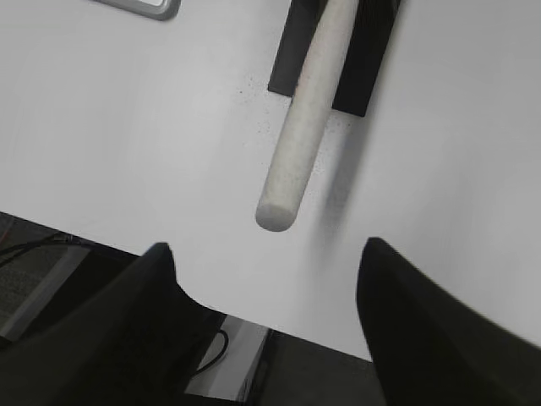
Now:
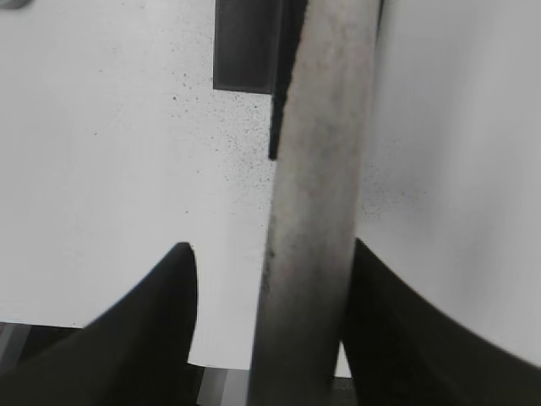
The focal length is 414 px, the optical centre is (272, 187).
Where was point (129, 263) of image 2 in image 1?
[176, 203]
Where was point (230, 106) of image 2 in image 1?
[274, 104]
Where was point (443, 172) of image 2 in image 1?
[411, 178]
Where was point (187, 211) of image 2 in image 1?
[227, 172]
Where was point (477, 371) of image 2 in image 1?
on the gripper
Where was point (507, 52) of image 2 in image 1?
[459, 103]
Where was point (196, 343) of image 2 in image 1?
[205, 283]
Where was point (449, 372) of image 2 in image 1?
on the gripper
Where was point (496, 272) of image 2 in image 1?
[445, 269]
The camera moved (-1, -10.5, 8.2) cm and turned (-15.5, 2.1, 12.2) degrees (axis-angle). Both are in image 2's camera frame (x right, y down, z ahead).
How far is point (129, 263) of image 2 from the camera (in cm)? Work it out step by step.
In image 1: (176, 203)
Lens distortion: small
Corrected for the turn = (176, 203) rotated by (15.5, -2.1, -12.2) degrees = (151, 112)
Disparity in y = 112 - 263 = -151 px
Pixels from centre = 112 - 187 = -75 px
Depth = (focal length * move down - pixels from centre * move ahead) / disparity = (414 * (-10.5) - (-75) * 8.2) / (-151) = (-4347 - (-615)) / (-151) = -3732 / (-151) = 24.7 cm
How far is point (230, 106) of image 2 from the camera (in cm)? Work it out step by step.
In image 1: (274, 104)
Lens distortion: small
Corrected for the turn = (274, 104) rotated by (15.5, -2.1, -12.2) degrees = (226, -18)
Disparity in y = -18 - 106 = -124 px
Pixels from centre = -18 - 187 = -205 px
Depth = (focal length * move down - pixels from centre * move ahead) / disparity = (414 * (-10.5) - (-205) * 8.2) / (-124) = (-4347 - (-1681)) / (-124) = -2666 / (-124) = 21.5 cm
